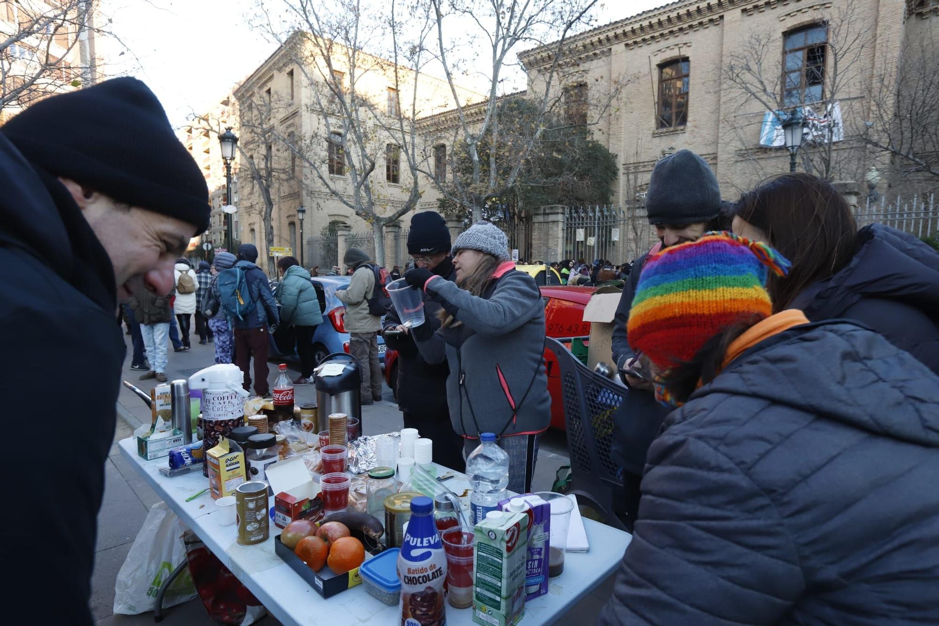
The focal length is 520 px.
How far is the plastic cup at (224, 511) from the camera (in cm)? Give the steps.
Edge pixels: (225, 496), (225, 526)
Physical span ~ 12.1 cm
Span in the image = 526 - 496 = 30 px
Distance from the camera = focal length * physical span / span in the image = 520 * 12.1 / 30 = 209.7 cm
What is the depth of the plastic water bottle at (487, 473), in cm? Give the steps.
Edge pixels: (483, 432), (481, 520)
Physical span ~ 37.2 cm
Span in the image = sqrt((483 - 481)**2 + (520 - 432)**2) = 88 px
Distance from the camera = focal length * physical span / span in the image = 520 * 37.2 / 88 = 219.8 cm
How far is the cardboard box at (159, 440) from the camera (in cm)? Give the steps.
Edge pixels: (136, 442), (184, 442)
Physical span ~ 25.8 cm
Span in the image = 184 - 136 = 48 px
Distance from the camera = focal length * physical span / span in the image = 520 * 25.8 / 48 = 279.5 cm
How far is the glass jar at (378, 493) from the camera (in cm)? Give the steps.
Edge pixels: (385, 466), (383, 523)
Physical span ~ 22.8 cm
Span in the image = sqrt((385 - 383)**2 + (523 - 466)**2) = 57 px
Distance from the camera = focal length * physical span / span in the image = 520 * 22.8 / 57 = 208.0 cm
